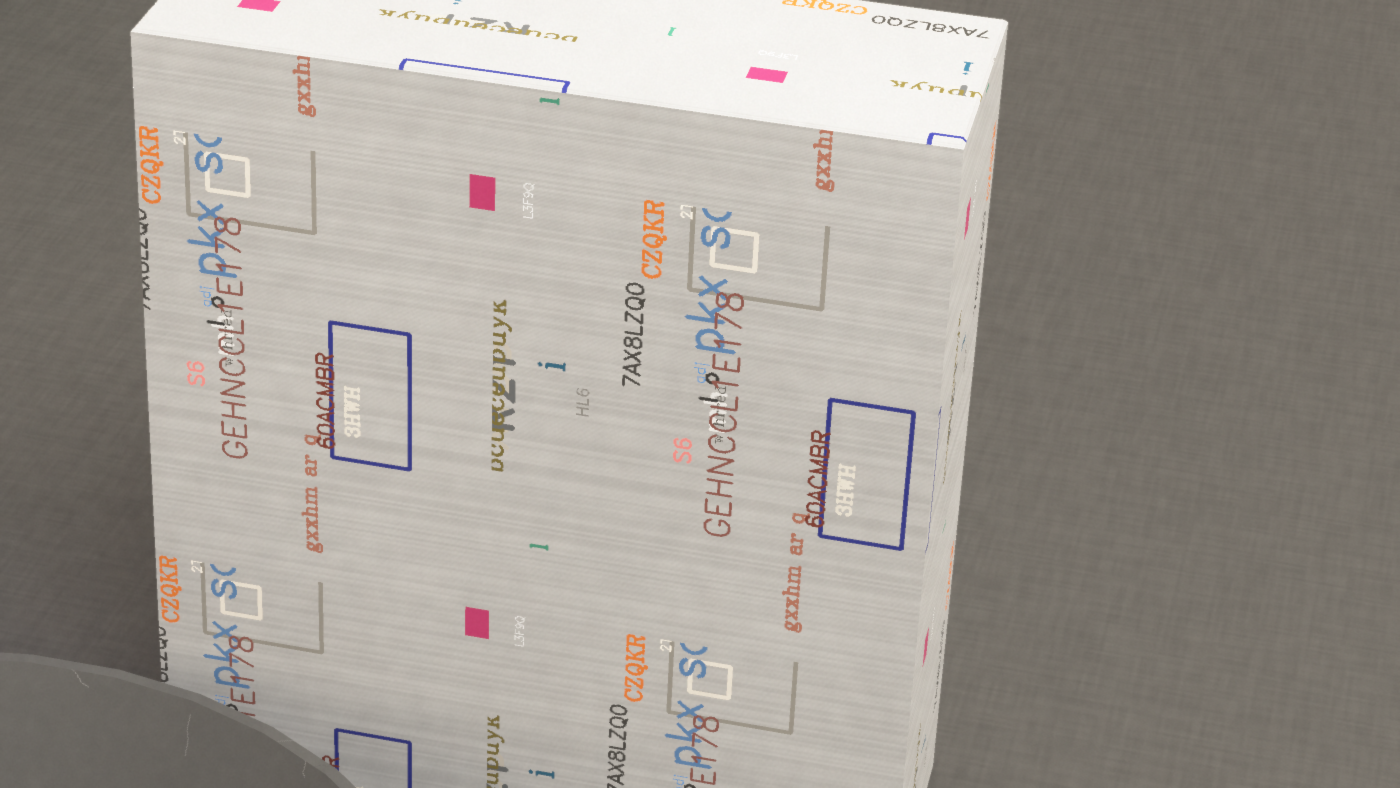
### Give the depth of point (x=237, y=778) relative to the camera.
approximately 75.8 cm

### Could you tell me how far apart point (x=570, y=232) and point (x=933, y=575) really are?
approximately 11.8 cm

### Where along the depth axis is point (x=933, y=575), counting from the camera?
approximately 75.0 cm

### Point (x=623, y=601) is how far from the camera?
approximately 74.7 cm

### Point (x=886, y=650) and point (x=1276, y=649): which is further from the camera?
point (x=1276, y=649)

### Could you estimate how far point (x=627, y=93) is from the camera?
approximately 68.5 cm

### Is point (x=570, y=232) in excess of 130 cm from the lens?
no

